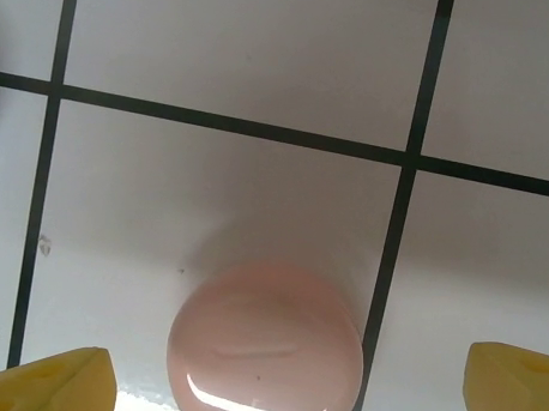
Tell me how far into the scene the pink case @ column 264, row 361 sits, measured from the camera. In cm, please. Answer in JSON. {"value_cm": 11.3}
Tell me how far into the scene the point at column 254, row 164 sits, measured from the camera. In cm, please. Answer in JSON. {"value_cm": 12.8}
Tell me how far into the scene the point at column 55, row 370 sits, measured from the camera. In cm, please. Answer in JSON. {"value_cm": 8.0}
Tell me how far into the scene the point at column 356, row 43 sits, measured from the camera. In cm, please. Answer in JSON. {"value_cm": 12.3}
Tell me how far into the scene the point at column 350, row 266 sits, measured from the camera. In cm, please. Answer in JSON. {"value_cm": 12.9}
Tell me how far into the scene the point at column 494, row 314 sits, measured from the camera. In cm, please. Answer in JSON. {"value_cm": 12.6}
